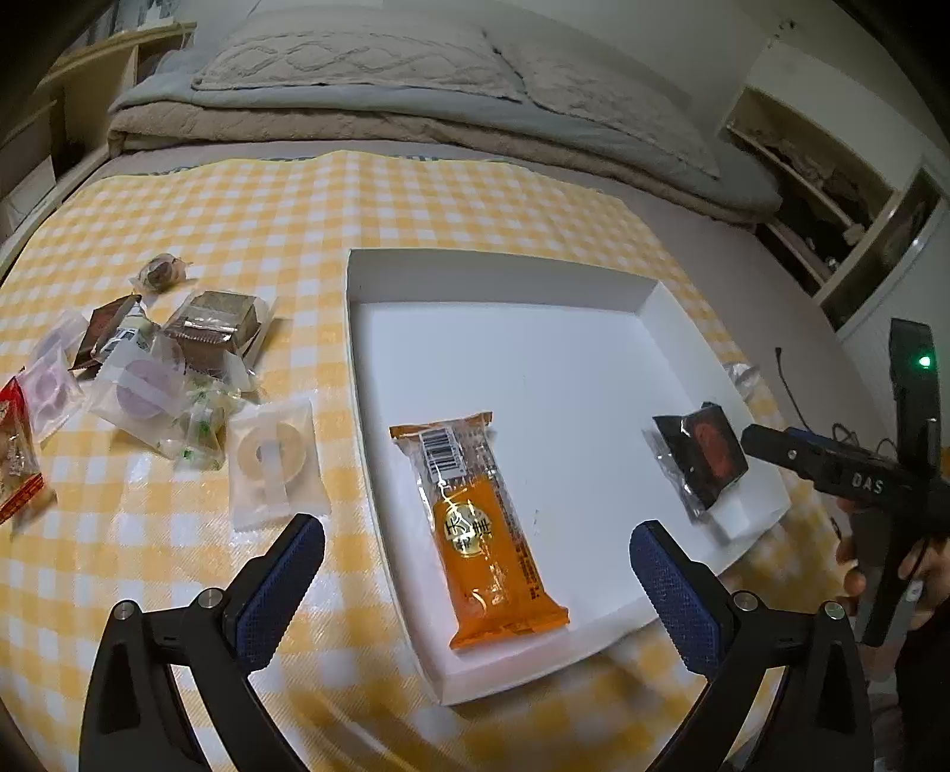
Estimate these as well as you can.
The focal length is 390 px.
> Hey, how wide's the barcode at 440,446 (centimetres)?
2.2 cm
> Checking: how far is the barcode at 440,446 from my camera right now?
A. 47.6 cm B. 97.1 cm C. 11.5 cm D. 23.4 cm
D.
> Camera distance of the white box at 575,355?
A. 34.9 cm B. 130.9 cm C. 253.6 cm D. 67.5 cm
A.
